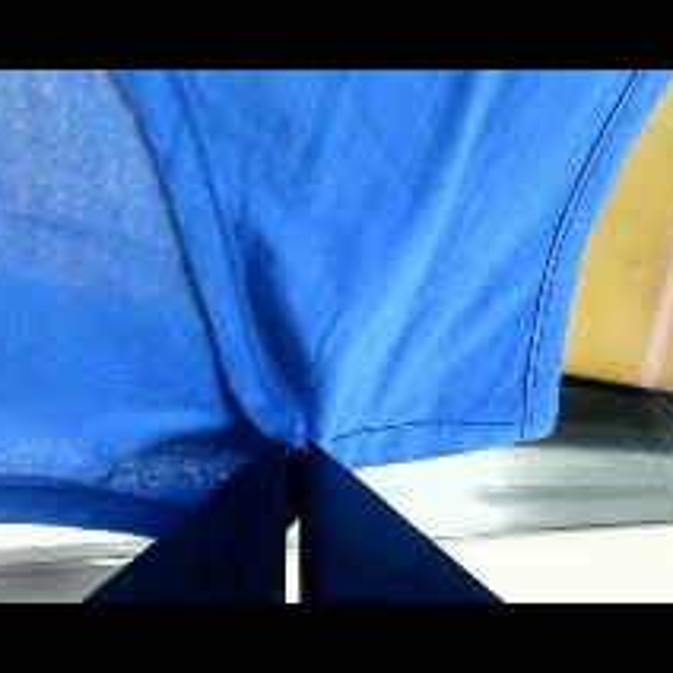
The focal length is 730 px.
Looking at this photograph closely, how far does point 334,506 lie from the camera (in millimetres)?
124

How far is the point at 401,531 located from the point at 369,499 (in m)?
0.014

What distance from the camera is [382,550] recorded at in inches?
4.19

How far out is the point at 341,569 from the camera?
10.2 cm

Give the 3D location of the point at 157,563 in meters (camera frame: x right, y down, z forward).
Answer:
(-0.028, 0.036, 0.111)

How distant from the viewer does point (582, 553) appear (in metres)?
0.288

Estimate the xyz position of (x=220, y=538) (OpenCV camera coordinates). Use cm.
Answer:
(-1.9, 3.3, 11.8)

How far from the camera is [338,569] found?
102 mm

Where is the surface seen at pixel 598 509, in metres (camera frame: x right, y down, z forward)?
(0.096, 0.064, 0.272)

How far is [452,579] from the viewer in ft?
0.317

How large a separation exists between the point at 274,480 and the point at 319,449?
1.9cm

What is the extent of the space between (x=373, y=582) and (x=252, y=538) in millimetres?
31

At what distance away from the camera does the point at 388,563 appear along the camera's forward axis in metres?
0.102

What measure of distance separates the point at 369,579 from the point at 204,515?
39 mm

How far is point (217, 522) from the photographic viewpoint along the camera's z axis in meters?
0.124

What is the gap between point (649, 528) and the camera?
30.5 cm
